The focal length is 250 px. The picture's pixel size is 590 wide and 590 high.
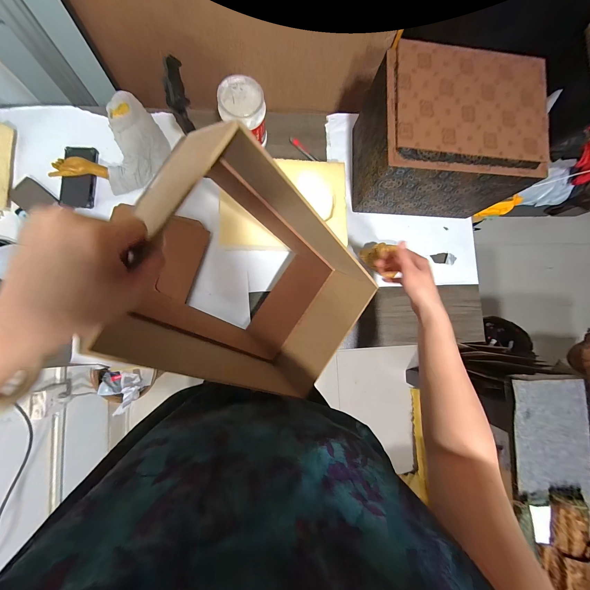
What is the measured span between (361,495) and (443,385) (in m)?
0.235

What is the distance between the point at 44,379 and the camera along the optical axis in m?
0.835

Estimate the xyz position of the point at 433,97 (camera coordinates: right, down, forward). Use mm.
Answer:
(289, -411, 517)

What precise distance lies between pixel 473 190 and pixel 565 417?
2.375ft

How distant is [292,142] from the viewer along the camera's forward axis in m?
0.724

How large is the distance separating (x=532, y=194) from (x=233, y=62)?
1.507 m

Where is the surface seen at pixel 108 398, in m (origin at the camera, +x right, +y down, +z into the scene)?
(-0.824, 0.458, 1.097)

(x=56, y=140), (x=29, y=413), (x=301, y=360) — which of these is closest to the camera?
(x=301, y=360)

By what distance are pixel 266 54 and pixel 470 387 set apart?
983 millimetres

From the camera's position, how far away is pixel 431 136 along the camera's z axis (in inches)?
19.93

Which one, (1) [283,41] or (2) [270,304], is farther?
(1) [283,41]

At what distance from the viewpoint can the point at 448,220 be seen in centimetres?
75.1

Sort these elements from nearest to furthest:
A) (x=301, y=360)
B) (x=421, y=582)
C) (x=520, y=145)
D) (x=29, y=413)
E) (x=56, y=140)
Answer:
(x=421, y=582) → (x=301, y=360) → (x=520, y=145) → (x=56, y=140) → (x=29, y=413)

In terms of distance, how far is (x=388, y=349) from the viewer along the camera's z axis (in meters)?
1.283

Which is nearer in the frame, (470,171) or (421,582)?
(421,582)

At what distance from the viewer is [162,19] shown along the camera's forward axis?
2.166 feet

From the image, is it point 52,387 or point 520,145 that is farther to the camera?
point 52,387

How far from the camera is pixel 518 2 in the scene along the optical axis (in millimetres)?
881

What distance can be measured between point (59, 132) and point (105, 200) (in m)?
0.207

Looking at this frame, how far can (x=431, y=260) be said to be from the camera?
744mm

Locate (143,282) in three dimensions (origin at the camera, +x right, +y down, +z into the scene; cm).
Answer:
(-14.0, -1.2, 22.8)

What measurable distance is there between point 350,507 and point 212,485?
0.108 m

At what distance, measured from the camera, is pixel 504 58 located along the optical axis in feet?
1.800
